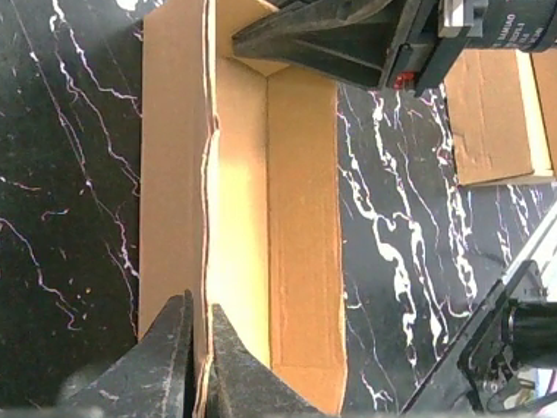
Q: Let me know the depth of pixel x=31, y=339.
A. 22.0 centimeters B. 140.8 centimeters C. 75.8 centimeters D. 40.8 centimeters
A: A
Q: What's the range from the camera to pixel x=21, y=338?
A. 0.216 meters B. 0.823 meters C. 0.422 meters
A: A
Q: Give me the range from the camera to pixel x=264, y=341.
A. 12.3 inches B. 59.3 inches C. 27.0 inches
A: A
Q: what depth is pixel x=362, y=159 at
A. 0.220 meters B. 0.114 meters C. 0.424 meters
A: C
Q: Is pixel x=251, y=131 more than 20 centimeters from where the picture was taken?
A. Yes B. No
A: A
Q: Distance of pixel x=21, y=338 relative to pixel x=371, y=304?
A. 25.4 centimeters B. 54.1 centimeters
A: A
